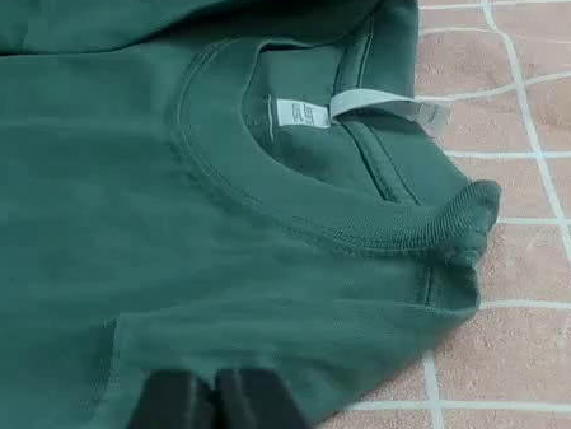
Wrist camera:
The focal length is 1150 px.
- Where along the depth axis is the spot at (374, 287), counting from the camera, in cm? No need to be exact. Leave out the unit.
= 35
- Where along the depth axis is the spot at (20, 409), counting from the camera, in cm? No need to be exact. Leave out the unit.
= 31
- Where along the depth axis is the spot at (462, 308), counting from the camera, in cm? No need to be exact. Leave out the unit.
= 34
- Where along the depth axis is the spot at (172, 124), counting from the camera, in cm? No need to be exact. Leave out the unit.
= 42
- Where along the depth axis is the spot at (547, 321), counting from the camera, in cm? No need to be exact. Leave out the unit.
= 34
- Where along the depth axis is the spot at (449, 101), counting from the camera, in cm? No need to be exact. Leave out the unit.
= 43
